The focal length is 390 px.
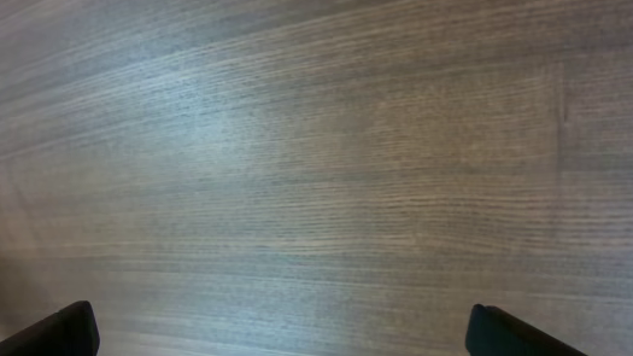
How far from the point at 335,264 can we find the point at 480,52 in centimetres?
15.6

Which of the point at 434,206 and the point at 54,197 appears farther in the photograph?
the point at 54,197

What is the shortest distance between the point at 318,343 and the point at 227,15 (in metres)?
0.239

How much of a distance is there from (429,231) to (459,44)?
109 mm

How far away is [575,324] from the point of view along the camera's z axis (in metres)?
0.232

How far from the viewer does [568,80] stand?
20.3cm

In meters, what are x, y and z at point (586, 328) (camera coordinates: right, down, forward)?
(0.153, 0.086, 0.231)

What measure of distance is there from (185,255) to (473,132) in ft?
0.750

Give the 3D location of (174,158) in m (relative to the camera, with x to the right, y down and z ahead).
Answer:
(-0.108, -0.015, 0.289)

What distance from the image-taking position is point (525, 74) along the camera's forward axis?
208mm

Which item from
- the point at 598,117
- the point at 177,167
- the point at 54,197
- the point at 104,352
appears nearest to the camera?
the point at 598,117

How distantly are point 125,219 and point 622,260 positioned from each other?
0.338m

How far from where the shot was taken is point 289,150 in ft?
0.848

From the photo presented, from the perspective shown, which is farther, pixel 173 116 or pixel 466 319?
pixel 173 116

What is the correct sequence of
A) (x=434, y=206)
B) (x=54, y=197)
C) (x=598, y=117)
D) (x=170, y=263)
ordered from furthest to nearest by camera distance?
(x=54, y=197) > (x=170, y=263) > (x=434, y=206) > (x=598, y=117)

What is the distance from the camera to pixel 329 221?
0.262 metres

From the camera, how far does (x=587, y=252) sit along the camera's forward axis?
0.221 m

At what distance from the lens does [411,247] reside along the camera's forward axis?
25.0cm

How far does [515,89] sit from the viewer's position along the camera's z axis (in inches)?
8.32

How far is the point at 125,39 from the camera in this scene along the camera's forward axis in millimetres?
276

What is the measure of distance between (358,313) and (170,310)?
166mm

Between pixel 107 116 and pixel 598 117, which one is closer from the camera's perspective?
pixel 598 117

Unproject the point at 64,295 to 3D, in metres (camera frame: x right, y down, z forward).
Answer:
(-0.251, 0.117, 0.370)
